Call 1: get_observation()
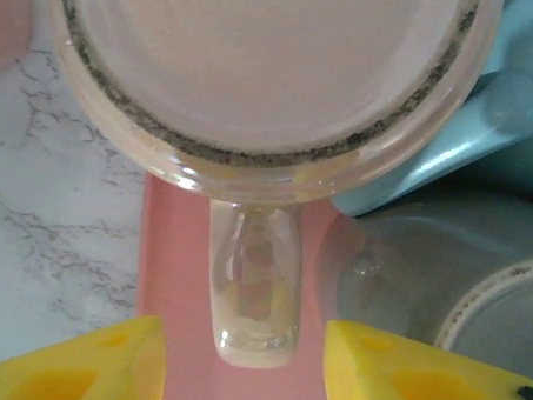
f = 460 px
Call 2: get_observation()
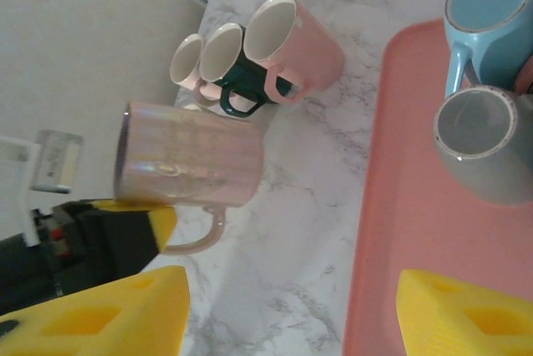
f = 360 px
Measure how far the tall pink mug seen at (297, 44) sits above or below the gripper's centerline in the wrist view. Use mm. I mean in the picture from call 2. Up by 11 millimeters
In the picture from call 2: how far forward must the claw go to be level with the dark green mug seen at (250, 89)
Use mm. About 387 millimeters
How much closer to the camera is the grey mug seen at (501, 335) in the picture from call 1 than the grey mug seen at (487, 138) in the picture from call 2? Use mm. 144 millimeters
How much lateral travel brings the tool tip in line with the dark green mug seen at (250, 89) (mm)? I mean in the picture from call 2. Left by 57 millimeters
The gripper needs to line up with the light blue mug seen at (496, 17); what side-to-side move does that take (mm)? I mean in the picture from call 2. Right by 139 millimeters
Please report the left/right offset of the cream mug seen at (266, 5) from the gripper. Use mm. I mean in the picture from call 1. Right by 3 millimeters
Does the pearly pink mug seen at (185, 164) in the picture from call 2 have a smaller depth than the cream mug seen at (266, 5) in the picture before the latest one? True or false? False
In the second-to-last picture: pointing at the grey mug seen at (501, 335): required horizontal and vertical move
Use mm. Right by 48 millimeters; up by 6 millimeters
